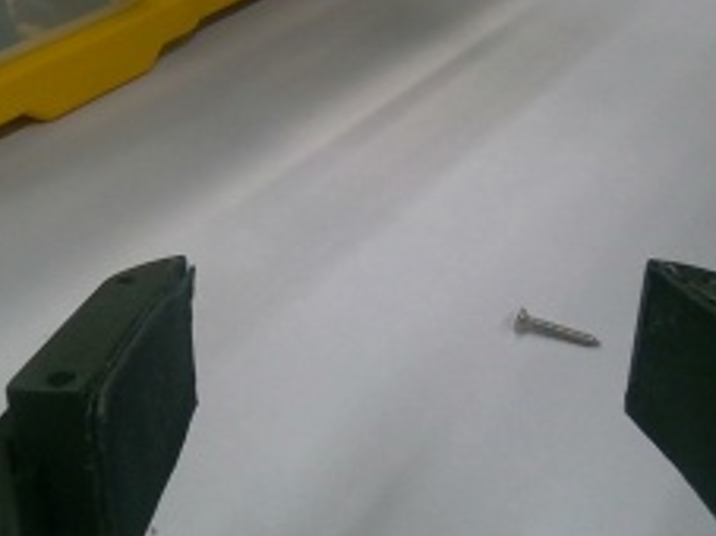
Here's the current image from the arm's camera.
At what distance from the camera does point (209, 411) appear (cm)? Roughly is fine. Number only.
18

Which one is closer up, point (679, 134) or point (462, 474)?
point (462, 474)

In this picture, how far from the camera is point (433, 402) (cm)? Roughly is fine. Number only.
18

